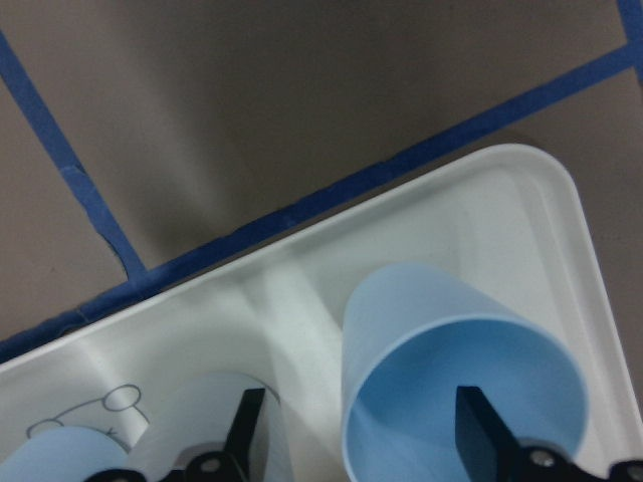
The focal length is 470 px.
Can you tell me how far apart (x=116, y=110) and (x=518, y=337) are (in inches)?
6.99

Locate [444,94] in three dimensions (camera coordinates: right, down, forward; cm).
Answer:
(5.1, -6.3, 19.8)

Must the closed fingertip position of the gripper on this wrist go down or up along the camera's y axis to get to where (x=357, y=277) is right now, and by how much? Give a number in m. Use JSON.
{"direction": "up", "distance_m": 0.041}

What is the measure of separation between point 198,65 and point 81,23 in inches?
1.82

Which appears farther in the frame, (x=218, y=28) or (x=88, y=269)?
(x=88, y=269)

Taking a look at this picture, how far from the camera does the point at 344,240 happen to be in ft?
0.684

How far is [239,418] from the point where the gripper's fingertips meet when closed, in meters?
0.047

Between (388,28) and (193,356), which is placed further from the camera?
(193,356)

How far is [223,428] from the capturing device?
0.556ft

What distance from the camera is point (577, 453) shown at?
0.469ft

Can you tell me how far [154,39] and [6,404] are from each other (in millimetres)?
179

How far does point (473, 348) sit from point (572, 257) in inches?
2.61

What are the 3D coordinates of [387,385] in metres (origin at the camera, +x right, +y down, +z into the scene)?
(0.028, 0.064, 0.209)

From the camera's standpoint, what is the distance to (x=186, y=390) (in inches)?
8.24

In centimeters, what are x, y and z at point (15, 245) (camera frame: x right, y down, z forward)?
(-13.3, 0.1, 20.0)

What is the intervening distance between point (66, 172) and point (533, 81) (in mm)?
201

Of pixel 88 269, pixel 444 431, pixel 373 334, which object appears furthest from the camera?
pixel 88 269

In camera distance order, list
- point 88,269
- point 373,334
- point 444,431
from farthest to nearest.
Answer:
point 88,269 → point 444,431 → point 373,334

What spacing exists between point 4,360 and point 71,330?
35 millimetres

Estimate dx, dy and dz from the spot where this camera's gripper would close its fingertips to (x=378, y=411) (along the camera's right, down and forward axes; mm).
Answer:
(10, 12, 31)

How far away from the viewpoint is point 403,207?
206mm

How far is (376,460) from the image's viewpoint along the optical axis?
16.1 centimetres

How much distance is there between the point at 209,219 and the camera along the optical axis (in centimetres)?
20.4

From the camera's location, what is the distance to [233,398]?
19.6cm

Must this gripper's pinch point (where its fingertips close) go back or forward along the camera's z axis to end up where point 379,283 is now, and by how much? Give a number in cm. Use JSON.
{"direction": "forward", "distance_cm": 3.9}

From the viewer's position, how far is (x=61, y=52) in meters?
0.183

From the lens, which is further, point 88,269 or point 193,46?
point 88,269
